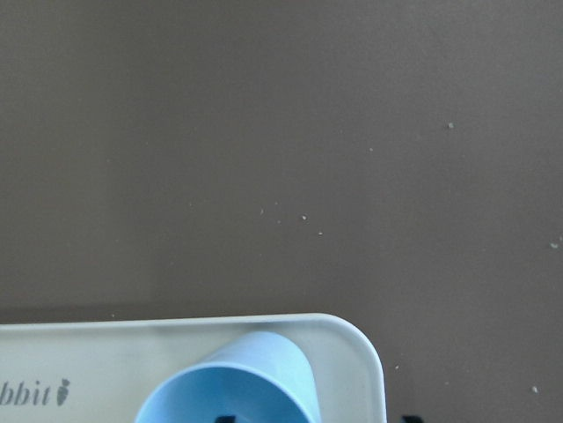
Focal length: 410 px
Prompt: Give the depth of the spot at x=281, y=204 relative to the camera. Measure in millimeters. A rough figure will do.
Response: approx. 239 mm

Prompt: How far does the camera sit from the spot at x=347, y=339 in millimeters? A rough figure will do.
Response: approx. 226 mm

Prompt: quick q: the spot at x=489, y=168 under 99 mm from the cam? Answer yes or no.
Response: no

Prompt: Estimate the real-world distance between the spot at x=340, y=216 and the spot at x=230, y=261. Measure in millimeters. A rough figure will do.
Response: approx. 70 mm

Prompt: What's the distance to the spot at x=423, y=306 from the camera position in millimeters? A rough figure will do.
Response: approx. 226 mm

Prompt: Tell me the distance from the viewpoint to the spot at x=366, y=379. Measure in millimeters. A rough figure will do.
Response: approx. 227 mm

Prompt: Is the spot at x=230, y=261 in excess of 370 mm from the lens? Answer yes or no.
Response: no

